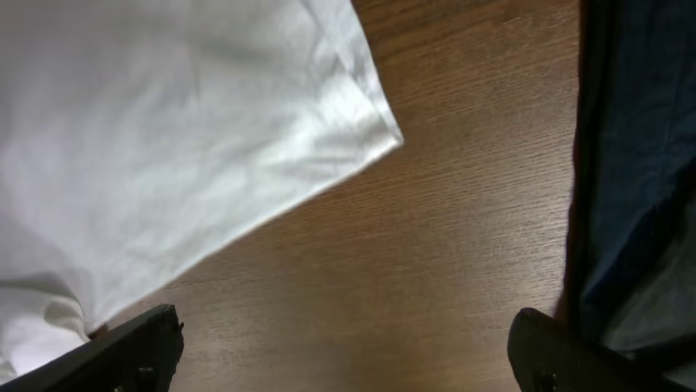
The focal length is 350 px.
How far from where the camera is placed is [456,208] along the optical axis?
22.3 centimetres

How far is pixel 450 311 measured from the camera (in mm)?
248

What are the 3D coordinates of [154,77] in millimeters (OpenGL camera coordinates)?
(-122, 75, -225)

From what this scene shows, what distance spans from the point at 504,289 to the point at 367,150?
132 mm

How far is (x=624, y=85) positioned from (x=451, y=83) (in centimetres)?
8.4

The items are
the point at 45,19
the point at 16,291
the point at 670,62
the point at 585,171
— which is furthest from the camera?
the point at 16,291

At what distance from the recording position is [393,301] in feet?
0.828

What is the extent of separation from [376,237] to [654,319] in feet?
0.540

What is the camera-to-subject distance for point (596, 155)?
192 millimetres

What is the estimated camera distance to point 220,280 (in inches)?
10.56

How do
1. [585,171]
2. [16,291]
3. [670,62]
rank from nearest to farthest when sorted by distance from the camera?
1. [670,62]
2. [585,171]
3. [16,291]

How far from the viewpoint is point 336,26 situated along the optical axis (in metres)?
0.199

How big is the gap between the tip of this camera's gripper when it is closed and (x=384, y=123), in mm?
143

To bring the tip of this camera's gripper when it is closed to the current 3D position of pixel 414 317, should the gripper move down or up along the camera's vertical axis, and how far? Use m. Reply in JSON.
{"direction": "down", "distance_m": 0.054}

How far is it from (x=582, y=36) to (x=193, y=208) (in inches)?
10.21

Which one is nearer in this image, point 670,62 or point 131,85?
point 670,62

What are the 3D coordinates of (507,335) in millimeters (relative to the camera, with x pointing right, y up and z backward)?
(115, -100, -248)

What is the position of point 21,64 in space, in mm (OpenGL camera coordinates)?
(-222, 89, -241)

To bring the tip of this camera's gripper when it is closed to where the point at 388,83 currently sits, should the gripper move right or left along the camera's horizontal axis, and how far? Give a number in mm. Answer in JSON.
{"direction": "right", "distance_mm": 26}

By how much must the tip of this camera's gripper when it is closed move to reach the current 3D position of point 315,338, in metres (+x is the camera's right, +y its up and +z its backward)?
(-0.022, -0.076, -0.178)

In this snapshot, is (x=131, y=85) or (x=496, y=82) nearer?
(x=496, y=82)

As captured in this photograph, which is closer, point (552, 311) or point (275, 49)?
point (275, 49)

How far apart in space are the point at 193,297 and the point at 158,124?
0.135 m

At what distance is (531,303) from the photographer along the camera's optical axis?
0.237 meters

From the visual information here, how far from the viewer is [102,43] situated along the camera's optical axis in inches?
8.90

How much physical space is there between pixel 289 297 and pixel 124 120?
6.68 inches

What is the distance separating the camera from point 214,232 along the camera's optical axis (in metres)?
0.255
